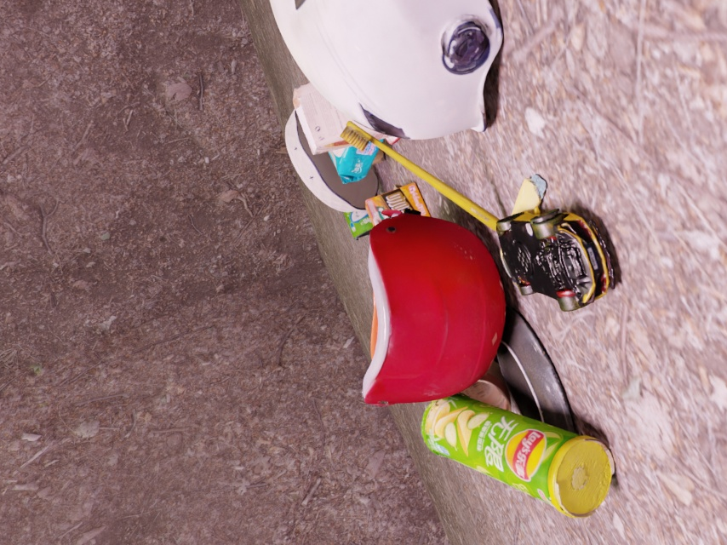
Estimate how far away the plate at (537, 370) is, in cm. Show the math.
Opposite edges: (510, 308), (565, 430)
Actual size across the line of sight ≈ 14.4 cm
Size in pixels = √((565 − 510)² + (430 − 308)²) = 134 px
Focal length ≈ 780 px
Depth = focal length × actual size ÷ size in pixels = 780 × 14.4 ÷ 134 = 83.8 cm
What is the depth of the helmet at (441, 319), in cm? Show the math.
Opposite edges: (425, 216), (425, 402)
Actual size across the line of sight ≈ 20.1 cm
Size in pixels = 402 − 216 = 186 px
Depth = focal length × actual size ÷ size in pixels = 780 × 20.1 ÷ 186 = 84.3 cm
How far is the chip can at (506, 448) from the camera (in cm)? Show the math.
Opposite edges: (427, 405), (608, 490)
Actual size across the line of sight ≈ 19.7 cm
Size in pixels = √((608 − 427)² + (490 − 405)²) = 200 px
Depth = focal length × actual size ÷ size in pixels = 780 × 19.7 ÷ 200 = 76.8 cm
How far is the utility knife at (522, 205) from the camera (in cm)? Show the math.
Opposite edges: (542, 177), (506, 273)
Actual size across the line of sight ≈ 9.0 cm
Size in pixels = √((542 − 506)² + (273 − 177)²) = 103 px
Depth = focal length × actual size ÷ size in pixels = 780 × 9.0 ÷ 103 = 68.2 cm
